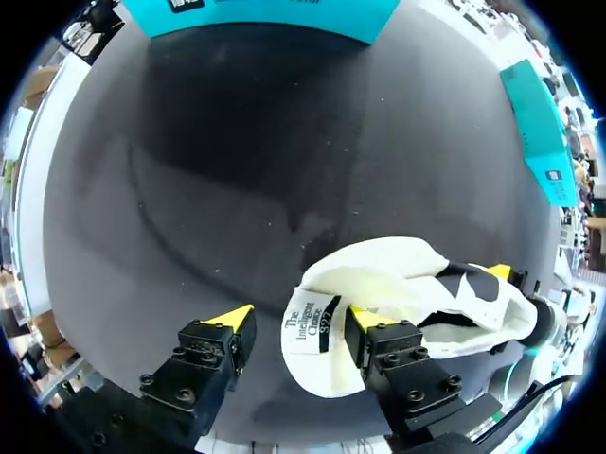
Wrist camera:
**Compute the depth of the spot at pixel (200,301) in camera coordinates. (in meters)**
0.176

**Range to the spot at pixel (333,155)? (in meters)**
0.175

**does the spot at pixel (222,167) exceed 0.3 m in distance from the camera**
No

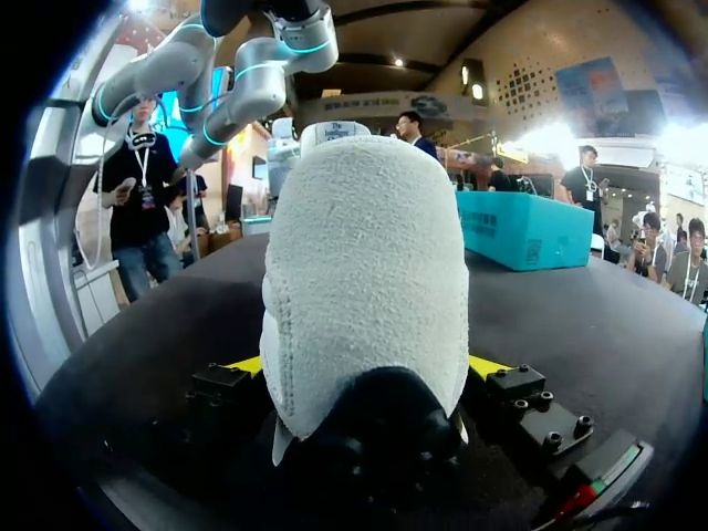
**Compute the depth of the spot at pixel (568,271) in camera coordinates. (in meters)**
0.357

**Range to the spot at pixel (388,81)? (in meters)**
4.945

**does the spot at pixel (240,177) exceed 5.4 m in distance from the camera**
No

